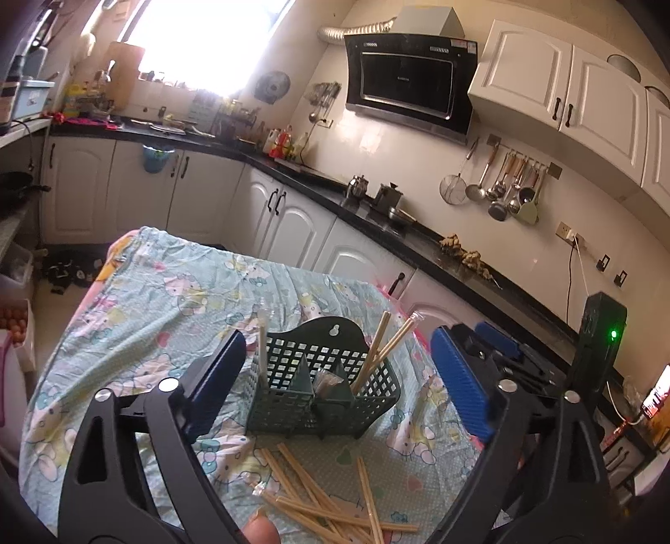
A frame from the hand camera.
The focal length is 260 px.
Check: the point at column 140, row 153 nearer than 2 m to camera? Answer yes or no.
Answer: yes
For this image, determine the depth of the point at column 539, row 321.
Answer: 80.9 cm
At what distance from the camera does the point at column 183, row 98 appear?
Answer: 129.3 cm
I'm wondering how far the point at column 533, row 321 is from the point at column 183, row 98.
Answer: 237.2 cm
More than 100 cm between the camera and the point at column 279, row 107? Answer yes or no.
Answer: yes
